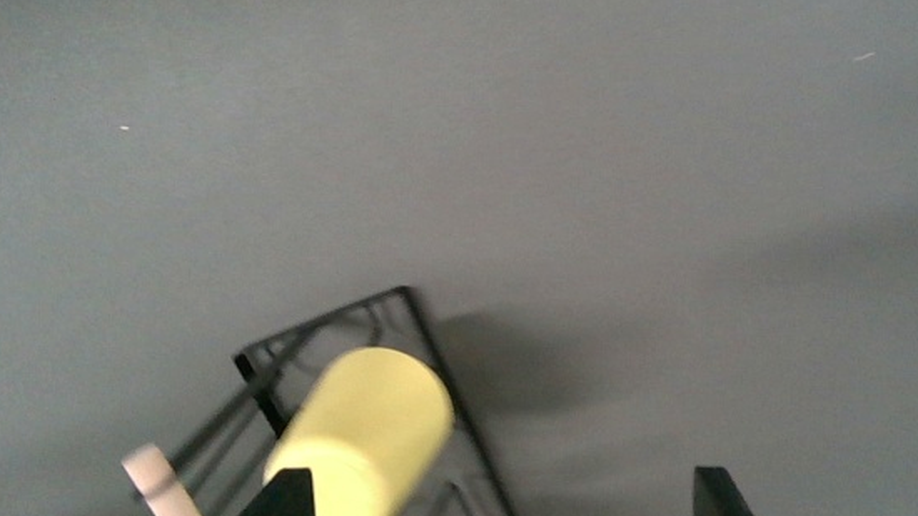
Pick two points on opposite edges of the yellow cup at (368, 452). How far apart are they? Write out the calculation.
Real size ≈ 6.8 cm
Opposite edges: (301, 409), (416, 484)
Size in pixels = sqrt((416 - 301)^2 + (484 - 409)^2) = 137 px
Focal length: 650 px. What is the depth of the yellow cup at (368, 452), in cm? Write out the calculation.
Depth = focal length * real size / size in pixels = 650 * 6.8 / 137 = 32.3 cm
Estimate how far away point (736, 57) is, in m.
0.361
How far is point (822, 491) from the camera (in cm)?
44.0
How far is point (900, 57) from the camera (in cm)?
35.4
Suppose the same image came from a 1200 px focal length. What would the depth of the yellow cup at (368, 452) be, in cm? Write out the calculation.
Depth = focal length * real size / size in pixels = 1200 * 6.8 / 137 = 59.6 cm
